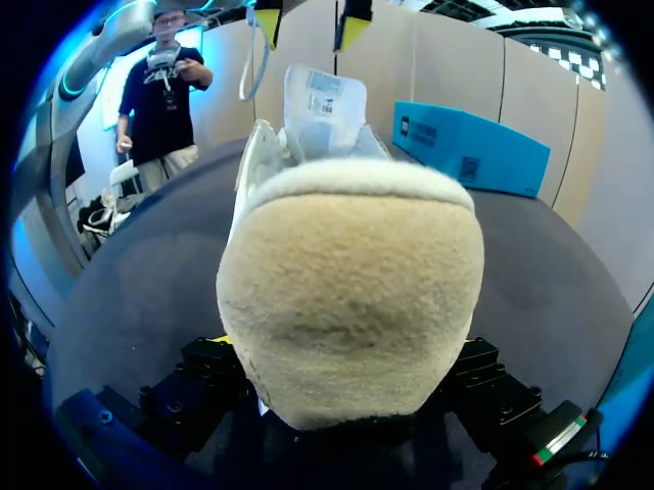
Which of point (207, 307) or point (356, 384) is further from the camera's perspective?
point (207, 307)

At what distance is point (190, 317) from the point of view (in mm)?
134

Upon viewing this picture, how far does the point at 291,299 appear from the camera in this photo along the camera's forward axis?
4.5 cm

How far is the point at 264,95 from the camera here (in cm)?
138.5

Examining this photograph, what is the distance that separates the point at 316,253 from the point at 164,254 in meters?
0.248

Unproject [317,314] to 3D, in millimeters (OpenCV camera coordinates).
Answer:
(-5, 14, 45)

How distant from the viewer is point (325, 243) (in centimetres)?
4.5

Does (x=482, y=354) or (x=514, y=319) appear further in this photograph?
(x=514, y=319)

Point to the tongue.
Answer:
(325, 102)

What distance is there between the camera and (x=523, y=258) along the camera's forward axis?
0.192m

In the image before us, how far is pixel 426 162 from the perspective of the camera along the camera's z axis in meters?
0.410

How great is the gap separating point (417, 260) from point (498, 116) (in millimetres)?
2167

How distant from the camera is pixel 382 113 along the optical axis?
141.4 centimetres

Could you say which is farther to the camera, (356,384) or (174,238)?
(174,238)

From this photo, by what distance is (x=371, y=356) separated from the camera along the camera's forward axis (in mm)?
48

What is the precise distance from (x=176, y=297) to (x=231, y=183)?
25.9cm

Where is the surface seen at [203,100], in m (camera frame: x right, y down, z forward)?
(-1.296, -1.423, 1.338)

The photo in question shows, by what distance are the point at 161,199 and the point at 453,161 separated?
561 millimetres
